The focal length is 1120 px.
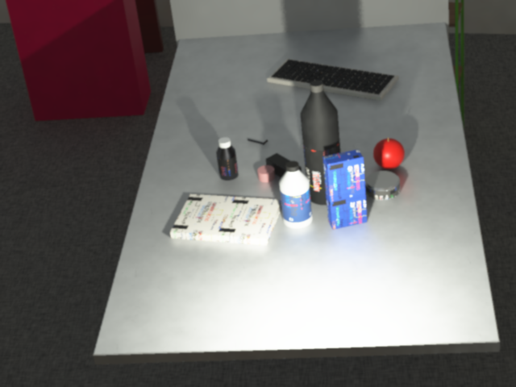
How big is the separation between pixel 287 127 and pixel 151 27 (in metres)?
2.242

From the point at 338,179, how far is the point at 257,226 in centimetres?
23.0

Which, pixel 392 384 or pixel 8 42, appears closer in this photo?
pixel 392 384

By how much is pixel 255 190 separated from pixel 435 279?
566mm

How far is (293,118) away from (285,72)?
243 mm

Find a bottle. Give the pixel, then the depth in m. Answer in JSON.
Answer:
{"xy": [295, 197], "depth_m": 2.586}

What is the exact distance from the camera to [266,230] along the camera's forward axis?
2607mm

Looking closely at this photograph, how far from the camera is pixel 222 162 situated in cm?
280.9

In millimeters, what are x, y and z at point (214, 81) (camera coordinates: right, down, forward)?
(-130, -329, 3289)

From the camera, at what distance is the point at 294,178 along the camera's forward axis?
2575 millimetres

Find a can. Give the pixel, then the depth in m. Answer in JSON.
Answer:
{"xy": [382, 185], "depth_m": 2.684}

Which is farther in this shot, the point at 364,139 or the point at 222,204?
the point at 364,139

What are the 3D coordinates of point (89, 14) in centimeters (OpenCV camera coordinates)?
(-67.5, -71.4, 445.9)

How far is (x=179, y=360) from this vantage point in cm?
232.8

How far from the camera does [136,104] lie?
4.677m

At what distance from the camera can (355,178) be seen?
2552 mm

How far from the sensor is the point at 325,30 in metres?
3.500

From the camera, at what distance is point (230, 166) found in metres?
2.815

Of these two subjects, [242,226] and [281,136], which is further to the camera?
[281,136]
